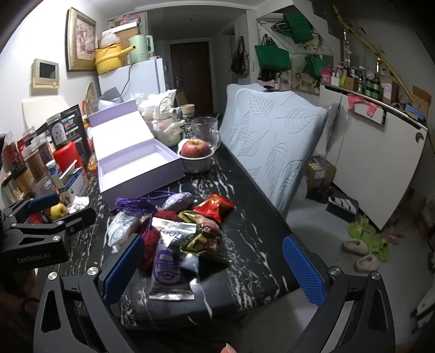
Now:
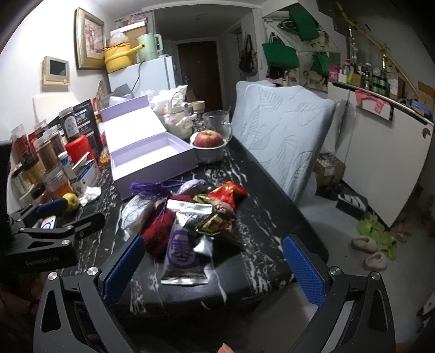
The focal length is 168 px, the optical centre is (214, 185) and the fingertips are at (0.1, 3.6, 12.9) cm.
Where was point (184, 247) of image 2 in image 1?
[169, 267]
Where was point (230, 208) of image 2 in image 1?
[215, 226]
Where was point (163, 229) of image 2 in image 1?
[149, 247]
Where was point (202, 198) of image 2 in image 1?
[187, 215]
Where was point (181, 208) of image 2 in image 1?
[166, 227]
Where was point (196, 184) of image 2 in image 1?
[182, 198]
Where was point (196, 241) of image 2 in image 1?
[182, 256]
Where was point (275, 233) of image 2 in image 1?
[261, 248]
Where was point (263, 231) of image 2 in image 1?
[249, 246]
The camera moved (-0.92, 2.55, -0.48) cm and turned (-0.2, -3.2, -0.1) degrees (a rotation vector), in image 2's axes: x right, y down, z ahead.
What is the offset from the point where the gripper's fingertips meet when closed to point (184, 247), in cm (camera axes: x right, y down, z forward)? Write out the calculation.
Match in image 1: (169, 267)
Lens distortion: too large to triangulate
Estimated depth ~ 20.2 cm
Right of the camera ~ -3.8 cm
Down from the camera ~ 8.0 cm
From the fingertips = (right, down, depth) - fingertips = (-3.8, 8.0, 20.2) - (0.1, 3.6, 12.9) = (-3.9, 4.4, 7.3) cm
Between the fingers? no
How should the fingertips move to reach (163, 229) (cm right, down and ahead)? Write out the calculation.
Match in image 1: (149, 247)
Lens distortion: too large to triangulate
Estimated depth ~ 23.1 cm
Right of the camera ~ -7.4 cm
Down from the camera ~ 6.5 cm
From the fingertips = (right, down, depth) - fingertips = (-7.4, 6.5, 23.1) - (0.1, 3.6, 12.9) = (-7.5, 2.9, 10.2) cm
Between the fingers? no
